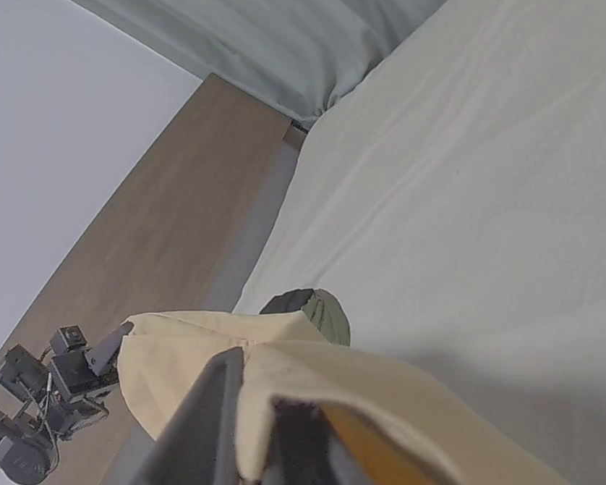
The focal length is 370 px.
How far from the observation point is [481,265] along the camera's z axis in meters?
0.418

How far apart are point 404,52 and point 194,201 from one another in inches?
31.83

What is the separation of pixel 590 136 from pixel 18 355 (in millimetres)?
758

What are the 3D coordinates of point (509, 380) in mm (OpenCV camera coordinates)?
(185, 128, 322)

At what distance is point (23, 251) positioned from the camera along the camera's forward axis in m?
0.916

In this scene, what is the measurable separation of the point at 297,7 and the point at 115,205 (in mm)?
876

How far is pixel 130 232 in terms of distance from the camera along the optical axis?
105.3 cm

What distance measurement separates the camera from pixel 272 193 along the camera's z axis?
1351 millimetres

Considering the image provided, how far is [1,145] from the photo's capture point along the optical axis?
0.943 m

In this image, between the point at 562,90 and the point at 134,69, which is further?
the point at 134,69

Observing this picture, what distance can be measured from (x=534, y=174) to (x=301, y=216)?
68.4 cm

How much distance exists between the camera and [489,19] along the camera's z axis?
643mm

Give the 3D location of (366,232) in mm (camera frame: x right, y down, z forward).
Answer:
(114, -16, 686)

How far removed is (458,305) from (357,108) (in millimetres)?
845

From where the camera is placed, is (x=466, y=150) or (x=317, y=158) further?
(x=317, y=158)

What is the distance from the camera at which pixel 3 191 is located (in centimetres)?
92.2

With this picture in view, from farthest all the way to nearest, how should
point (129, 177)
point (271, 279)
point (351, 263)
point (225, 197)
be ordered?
point (225, 197)
point (129, 177)
point (271, 279)
point (351, 263)

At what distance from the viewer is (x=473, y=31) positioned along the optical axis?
2.255ft

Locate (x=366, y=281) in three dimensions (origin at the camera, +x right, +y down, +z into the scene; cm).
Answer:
(10.1, 6.4, 61.1)

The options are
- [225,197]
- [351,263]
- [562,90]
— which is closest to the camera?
[562,90]

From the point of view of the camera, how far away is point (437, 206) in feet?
1.782

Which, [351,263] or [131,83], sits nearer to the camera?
[351,263]

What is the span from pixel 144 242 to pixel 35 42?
0.932 metres
